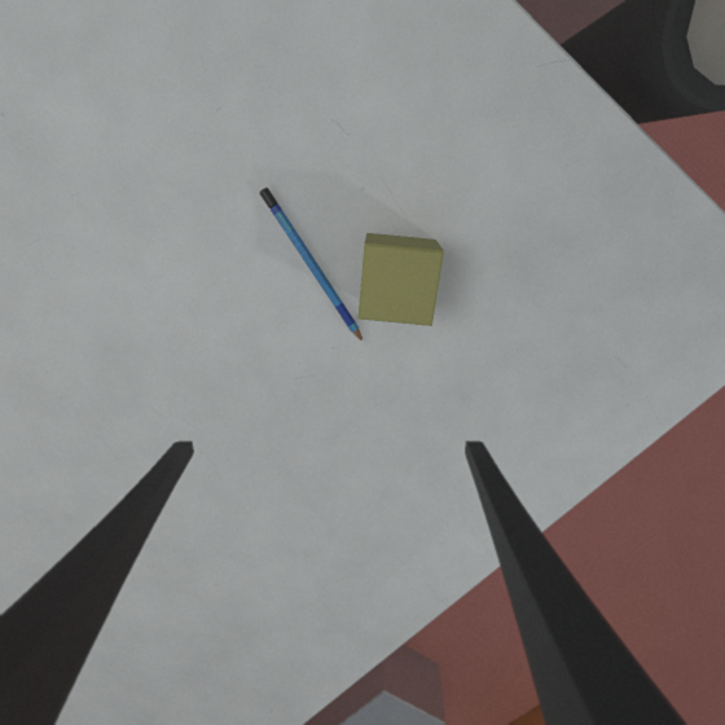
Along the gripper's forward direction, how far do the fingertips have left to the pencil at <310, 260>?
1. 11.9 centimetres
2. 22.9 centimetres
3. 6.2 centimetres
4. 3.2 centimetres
2. 22.9 centimetres
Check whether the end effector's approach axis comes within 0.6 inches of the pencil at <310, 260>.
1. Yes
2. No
2. No
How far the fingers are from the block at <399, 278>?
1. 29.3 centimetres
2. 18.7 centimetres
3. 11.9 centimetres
2. 18.7 centimetres
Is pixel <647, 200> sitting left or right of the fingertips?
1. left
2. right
2. right
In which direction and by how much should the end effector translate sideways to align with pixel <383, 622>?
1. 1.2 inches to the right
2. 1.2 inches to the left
1. 1.2 inches to the right
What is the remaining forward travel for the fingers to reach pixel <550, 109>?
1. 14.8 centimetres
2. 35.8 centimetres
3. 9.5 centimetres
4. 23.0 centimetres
4. 23.0 centimetres
